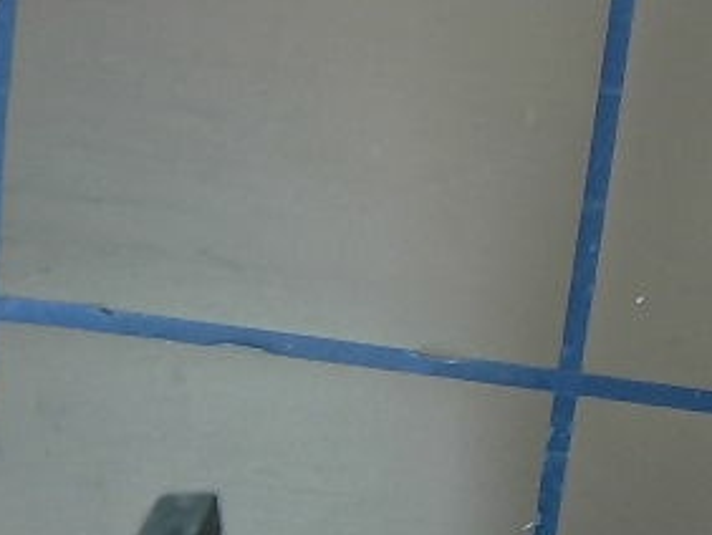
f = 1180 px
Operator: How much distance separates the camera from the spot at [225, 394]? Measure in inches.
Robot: 19
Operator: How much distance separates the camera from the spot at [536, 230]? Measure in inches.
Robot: 18
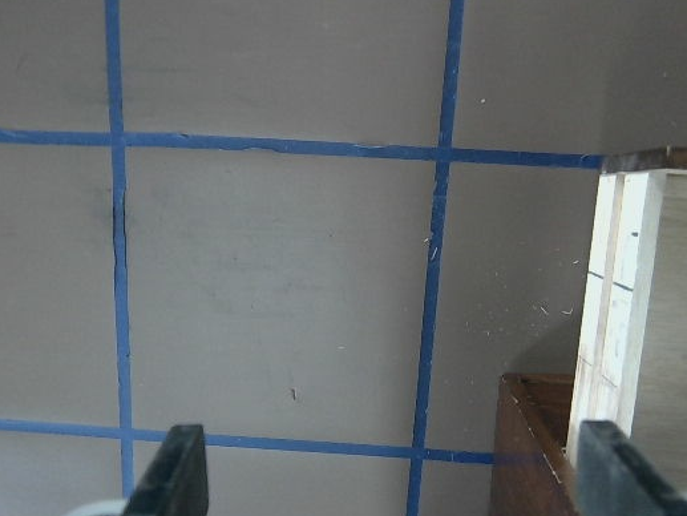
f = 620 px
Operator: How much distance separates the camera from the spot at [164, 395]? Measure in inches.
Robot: 19
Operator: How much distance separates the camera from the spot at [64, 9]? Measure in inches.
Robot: 17
